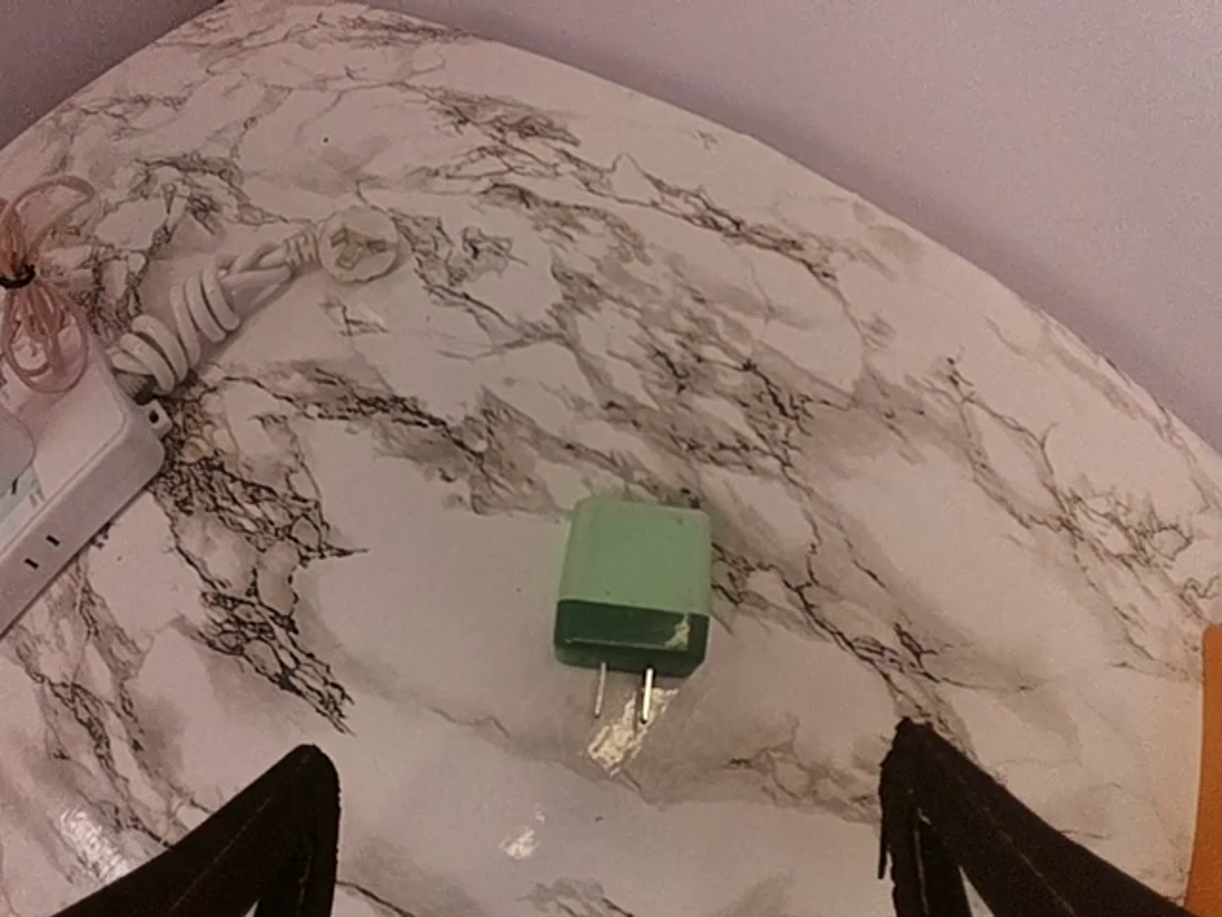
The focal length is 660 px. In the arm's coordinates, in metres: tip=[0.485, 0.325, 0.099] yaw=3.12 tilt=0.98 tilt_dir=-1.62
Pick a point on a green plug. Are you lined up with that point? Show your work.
Green plug: pixel (634, 602)
Where the gripper would land, going straight down: (589, 794)
Gap right in the image ≈ 0.012 m
Gap up in the image ≈ 0.049 m
Image right, in the arm's axes = (cos(yaw), sin(yaw)) = (cos(3.12), sin(3.12)) = (-1.000, 0.022)
Image up, in the arm's axes = (-sin(yaw), cos(yaw)) = (-0.022, -1.000)
Move = gap right * image right + gap up * image up = 0.012 * (-1.000, 0.022) + 0.049 * (-0.022, -1.000) = (-0.013, -0.049) m
New position = tip + move = (0.485, 0.325) + (-0.013, -0.049) = (0.472, 0.276) m
Length of the move = sqrt((-0.013)^2 + (-0.049)^2) = 0.051 m
Lined up (within 0.02 m)? 0.051 >= 0.02, so no
